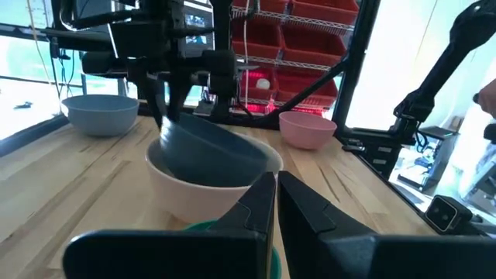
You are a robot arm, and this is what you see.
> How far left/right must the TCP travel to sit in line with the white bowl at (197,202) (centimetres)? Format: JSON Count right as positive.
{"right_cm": -6.8}
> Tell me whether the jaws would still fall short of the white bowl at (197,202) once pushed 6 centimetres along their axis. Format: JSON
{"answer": true}
